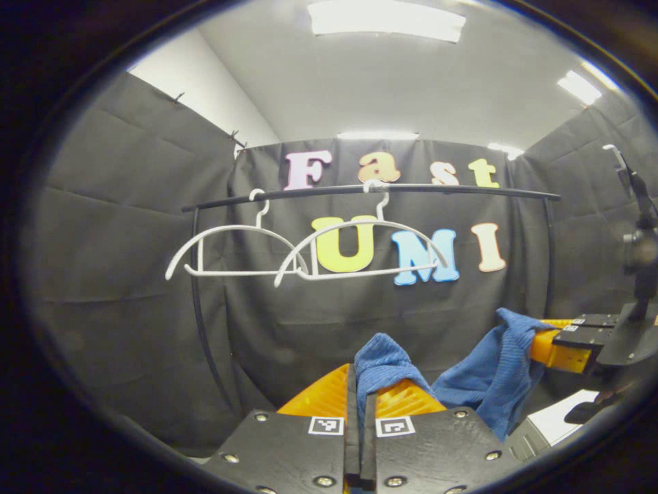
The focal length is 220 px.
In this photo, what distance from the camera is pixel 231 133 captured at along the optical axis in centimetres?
119.6

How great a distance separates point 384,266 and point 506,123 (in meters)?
2.636

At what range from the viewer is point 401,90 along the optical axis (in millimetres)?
1678

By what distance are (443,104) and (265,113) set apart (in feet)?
7.097

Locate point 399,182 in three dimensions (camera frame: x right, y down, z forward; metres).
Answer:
(0.378, -0.410, 1.114)

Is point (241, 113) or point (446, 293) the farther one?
point (241, 113)

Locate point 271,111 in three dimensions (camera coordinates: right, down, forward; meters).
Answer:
(-0.811, -1.932, 2.220)

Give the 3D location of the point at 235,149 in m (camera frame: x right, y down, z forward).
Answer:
(-0.646, -0.727, 1.233)

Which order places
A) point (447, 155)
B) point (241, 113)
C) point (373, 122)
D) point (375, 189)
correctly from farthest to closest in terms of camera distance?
point (373, 122)
point (241, 113)
point (447, 155)
point (375, 189)

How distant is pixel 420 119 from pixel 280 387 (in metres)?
3.143

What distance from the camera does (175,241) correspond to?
2.530 ft

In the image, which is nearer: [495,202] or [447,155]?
[495,202]

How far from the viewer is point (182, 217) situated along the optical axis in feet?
2.703

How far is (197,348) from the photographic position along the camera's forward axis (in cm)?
74.0

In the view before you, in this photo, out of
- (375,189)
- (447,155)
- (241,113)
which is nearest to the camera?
(375,189)

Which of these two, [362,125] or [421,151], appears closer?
[421,151]

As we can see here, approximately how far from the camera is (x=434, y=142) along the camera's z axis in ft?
3.722

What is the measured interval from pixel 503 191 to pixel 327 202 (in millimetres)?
813

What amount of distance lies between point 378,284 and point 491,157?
1.159m

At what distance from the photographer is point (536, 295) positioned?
732 mm

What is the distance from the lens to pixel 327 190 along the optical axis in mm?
424

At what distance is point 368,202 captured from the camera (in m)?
1.053

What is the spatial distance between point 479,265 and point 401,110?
2247 millimetres
